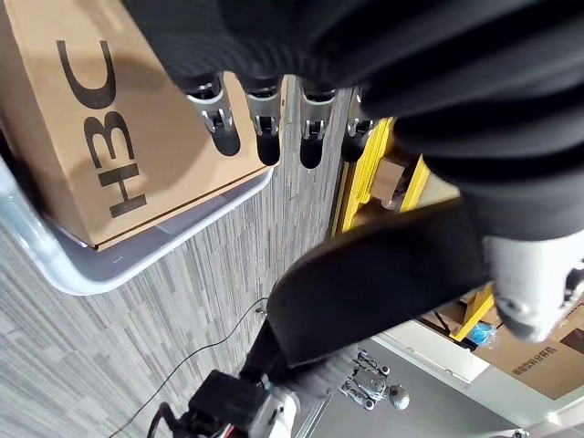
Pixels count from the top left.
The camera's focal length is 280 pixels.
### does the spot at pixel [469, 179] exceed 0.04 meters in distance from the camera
Yep.

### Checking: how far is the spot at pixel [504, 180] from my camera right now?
0.077 meters.

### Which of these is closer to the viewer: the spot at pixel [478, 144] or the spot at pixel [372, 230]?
The spot at pixel [478, 144].

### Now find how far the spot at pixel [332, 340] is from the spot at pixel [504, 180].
0.112 meters.

